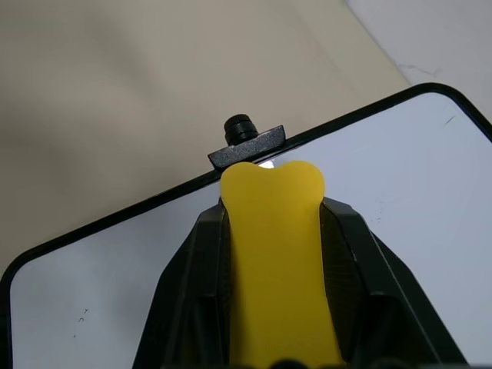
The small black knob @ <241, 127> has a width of 0.01 m.
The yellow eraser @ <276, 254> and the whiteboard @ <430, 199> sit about 0.06 m from each other.
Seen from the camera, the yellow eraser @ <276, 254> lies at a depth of 0.09 m.
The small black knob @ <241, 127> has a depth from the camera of 0.12 m.
